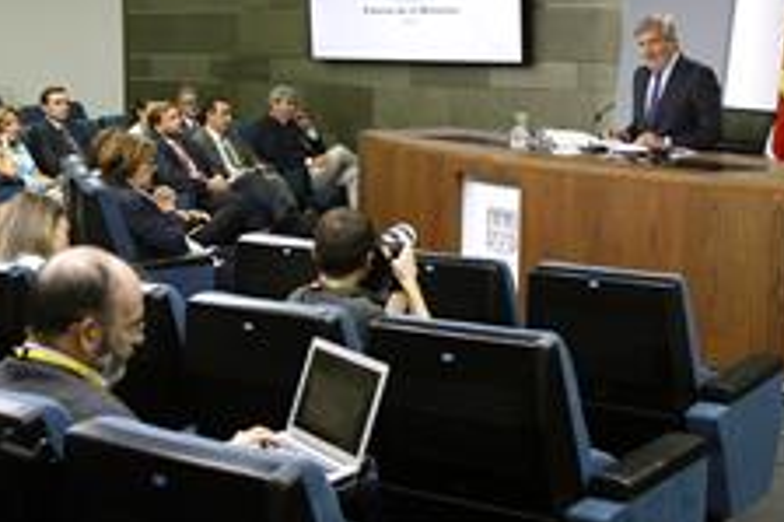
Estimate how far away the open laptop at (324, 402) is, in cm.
280.9
